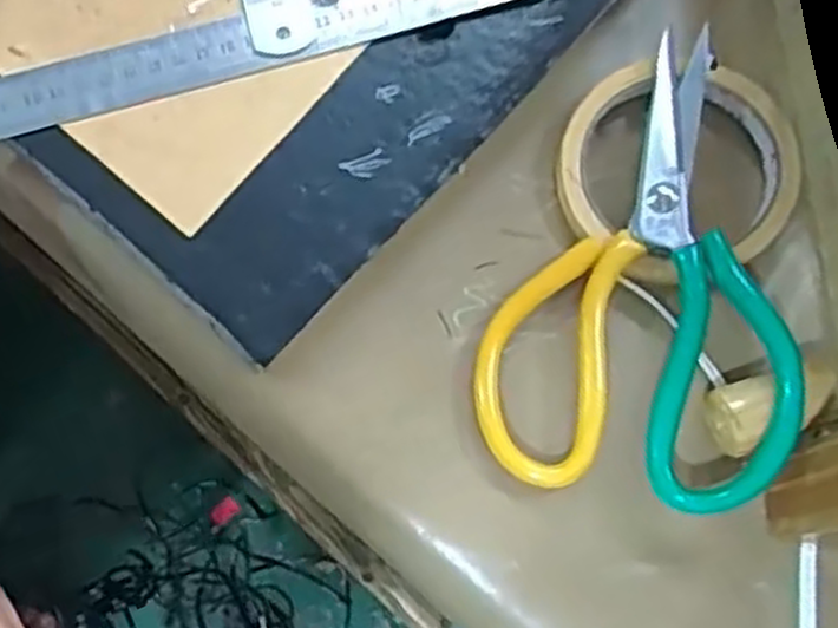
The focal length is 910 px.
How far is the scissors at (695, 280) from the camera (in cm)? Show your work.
Opposite edges: (667, 30), (667, 505)
Physical size parallel to the image plane ≈ 18.7 cm
Size in pixels = 505 − 30 = 475 px
Distance = focal length × physical size ÷ size in pixels = 910 × 18.7 ÷ 475 = 35.8 cm
